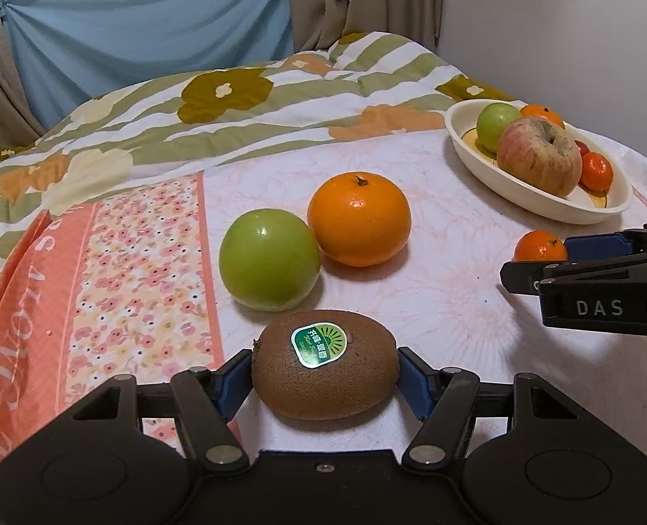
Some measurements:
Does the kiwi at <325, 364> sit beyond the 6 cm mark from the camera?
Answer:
yes
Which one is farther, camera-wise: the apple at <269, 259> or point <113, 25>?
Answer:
Point <113, 25>, I'd say.
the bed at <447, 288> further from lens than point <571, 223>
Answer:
no
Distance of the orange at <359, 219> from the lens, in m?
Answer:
0.183 m or so.
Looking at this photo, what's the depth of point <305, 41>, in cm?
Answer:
Close to 113.4 cm.
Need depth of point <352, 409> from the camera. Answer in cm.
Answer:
About 12.4 cm from the camera.
